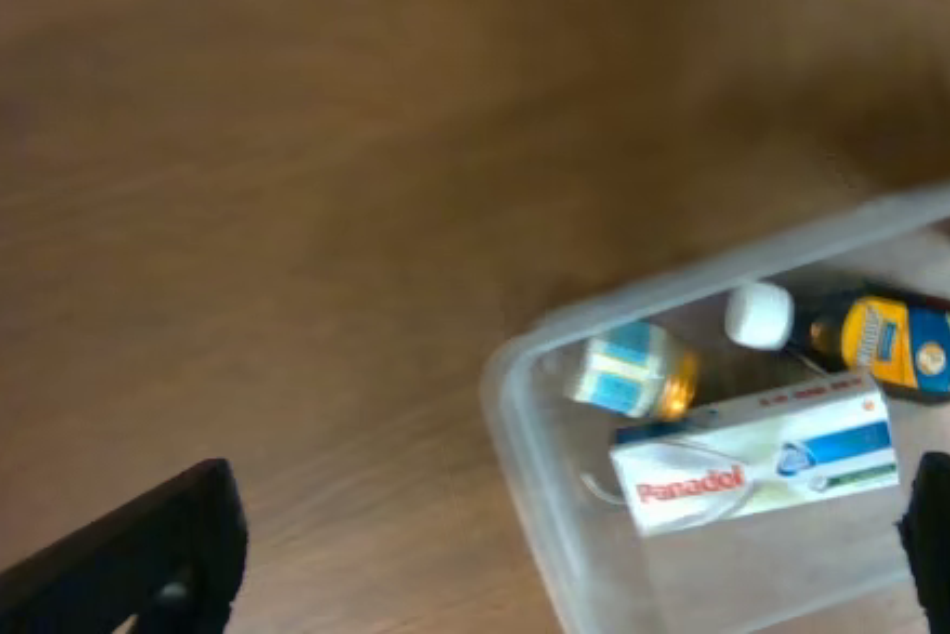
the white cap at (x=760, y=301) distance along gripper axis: 21.0 cm
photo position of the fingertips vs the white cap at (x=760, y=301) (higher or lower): lower
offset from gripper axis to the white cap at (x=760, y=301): right by 8.2 cm, down by 9.3 cm
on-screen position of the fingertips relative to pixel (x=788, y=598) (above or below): above
